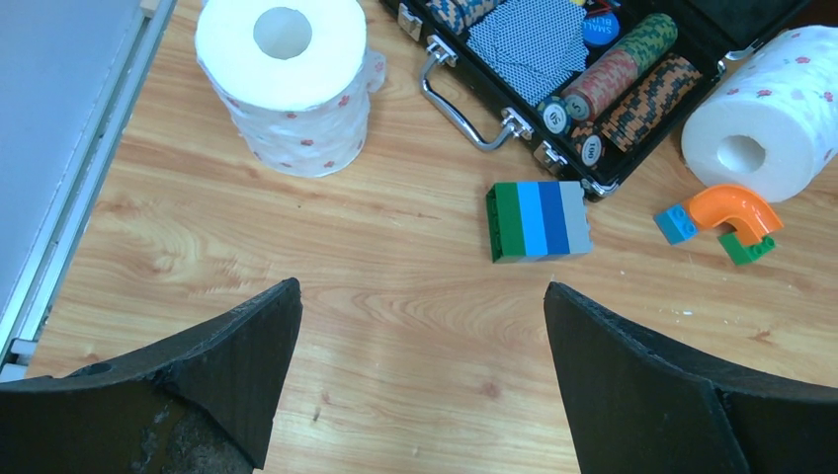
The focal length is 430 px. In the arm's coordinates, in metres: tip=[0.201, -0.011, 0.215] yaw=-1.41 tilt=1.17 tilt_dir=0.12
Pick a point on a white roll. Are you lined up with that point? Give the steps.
White roll: pixel (287, 59)
Spot straight below the gripper: (396, 331)
Offset right in the image ≈ -0.084 m
Offset up in the image ≈ 0.172 m
Image right, in the arm's axes = (cos(yaw), sin(yaw)) = (cos(-1.41), sin(-1.41)) = (0.160, -0.987)
Image up, in the arm's axes = (-sin(yaw), cos(yaw)) = (0.987, 0.160)
Move = offset right × image right + offset up × image up = -0.084 × (0.160, -0.987) + 0.172 × (0.987, 0.160) = (0.156, 0.110) m
New position = tip + move = (0.201, -0.011) + (0.156, 0.110) = (0.357, 0.099) m
Distance to move = √(0.156² + 0.110²) = 0.191 m
Lined up (within 0.02 m)? 0.191 ≥ 0.02, so no
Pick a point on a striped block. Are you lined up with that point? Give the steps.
Striped block: pixel (540, 229)
Spot straight below the gripper: (396, 331)
Offset right in the image ≈ 0.116 m
Offset up in the image ≈ 0.084 m
Image right, in the arm's axes = (cos(yaw), sin(yaw)) = (cos(-1.41), sin(-1.41)) = (0.160, -0.987)
Image up, in the arm's axes = (-sin(yaw), cos(yaw)) = (0.987, 0.160)
Move = offset right × image right + offset up × image up = 0.116 × (0.160, -0.987) + 0.084 × (0.987, 0.160) = (0.101, -0.101) m
New position = tip + move = (0.201, -0.011) + (0.101, -0.101) = (0.302, -0.112) m
Distance to move = √(0.101² + (-0.101)²) = 0.143 m
Lined up (within 0.02 m)? 0.143 ≥ 0.02, so no
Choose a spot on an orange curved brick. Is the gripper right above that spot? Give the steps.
Orange curved brick: pixel (725, 202)
Spot straight below the gripper: (396, 331)
Offset right in the image ≈ 0.288 m
Offset up in the image ≈ 0.114 m
Image right, in the arm's axes = (cos(yaw), sin(yaw)) = (cos(-1.41), sin(-1.41)) = (0.160, -0.987)
Image up, in the arm's axes = (-sin(yaw), cos(yaw)) = (0.987, 0.160)
Move = offset right × image right + offset up × image up = 0.288 × (0.160, -0.987) + 0.114 × (0.987, 0.160) = (0.159, -0.266) m
New position = tip + move = (0.201, -0.011) + (0.159, -0.266) = (0.360, -0.277) m
Distance to move = √(0.159² + (-0.266)²) = 0.310 m
Lined up (within 0.02 m)? 0.310 ≥ 0.02, so no
